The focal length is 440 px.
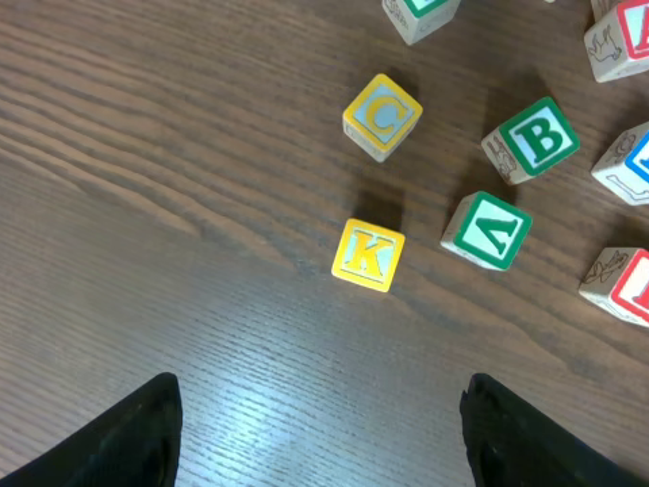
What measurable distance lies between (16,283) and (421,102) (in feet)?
0.861

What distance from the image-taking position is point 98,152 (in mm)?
258

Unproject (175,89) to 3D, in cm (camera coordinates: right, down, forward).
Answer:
(-8.8, -9.0, 25.6)

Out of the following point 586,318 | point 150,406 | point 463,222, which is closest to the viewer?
point 150,406

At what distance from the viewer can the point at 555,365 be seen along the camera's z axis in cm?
24.3

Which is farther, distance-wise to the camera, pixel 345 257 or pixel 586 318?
pixel 586 318

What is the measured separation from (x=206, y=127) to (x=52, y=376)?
17.6 cm

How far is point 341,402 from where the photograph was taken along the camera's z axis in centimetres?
24.9

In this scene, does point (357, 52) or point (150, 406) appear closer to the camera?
point (150, 406)

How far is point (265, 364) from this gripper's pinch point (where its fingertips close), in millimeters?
164

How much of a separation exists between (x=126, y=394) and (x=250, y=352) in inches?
3.13

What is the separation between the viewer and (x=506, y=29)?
0.246 meters

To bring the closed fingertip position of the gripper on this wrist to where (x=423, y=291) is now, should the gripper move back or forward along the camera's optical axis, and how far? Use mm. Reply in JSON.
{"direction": "forward", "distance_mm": 152}

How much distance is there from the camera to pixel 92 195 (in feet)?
0.848

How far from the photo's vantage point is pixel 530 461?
0.067 meters

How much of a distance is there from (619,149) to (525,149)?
0.176 feet

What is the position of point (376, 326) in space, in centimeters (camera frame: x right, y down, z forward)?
(2.9, 4.7, 24.8)

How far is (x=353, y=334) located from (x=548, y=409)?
11.5 cm

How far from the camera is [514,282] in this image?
24.4 cm

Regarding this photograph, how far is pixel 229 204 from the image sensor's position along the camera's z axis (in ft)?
0.832

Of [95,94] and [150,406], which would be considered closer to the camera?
[150,406]

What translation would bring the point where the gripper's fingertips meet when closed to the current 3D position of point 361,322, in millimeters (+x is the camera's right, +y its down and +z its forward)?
(23, 11, 154)

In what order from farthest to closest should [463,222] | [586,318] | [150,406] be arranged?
[586,318]
[463,222]
[150,406]

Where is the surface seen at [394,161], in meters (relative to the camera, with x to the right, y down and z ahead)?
(0.039, -0.046, 0.248)

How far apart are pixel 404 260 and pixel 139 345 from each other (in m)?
0.162

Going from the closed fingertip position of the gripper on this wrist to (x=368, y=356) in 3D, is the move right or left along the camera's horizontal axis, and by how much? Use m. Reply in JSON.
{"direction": "right", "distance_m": 0.027}

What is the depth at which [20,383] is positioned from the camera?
0.261 m
